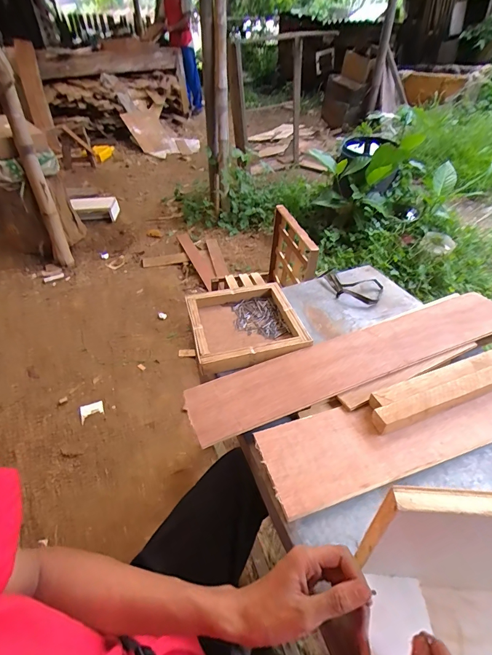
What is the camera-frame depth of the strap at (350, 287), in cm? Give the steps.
Opposite edges: (317, 277), (382, 292)
Real span across the view ≈ 16.9 cm
Apparent span = √((382 − 317)² + (292 − 277)²) = 67 px
Focal length ≈ 340 px
Distance from the camera = focal length × real span / apparent span = 340 × 16.9 / 67 = 85.8 cm
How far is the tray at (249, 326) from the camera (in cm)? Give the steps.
Opposite edges: (198, 366), (307, 331)
Real span across the view ≈ 24.9 cm
Apparent span = √((307 − 198)² + (366 − 331)²) = 114 px
Distance from the camera = focal length × real span / apparent span = 340 × 24.9 / 114 = 74.3 cm
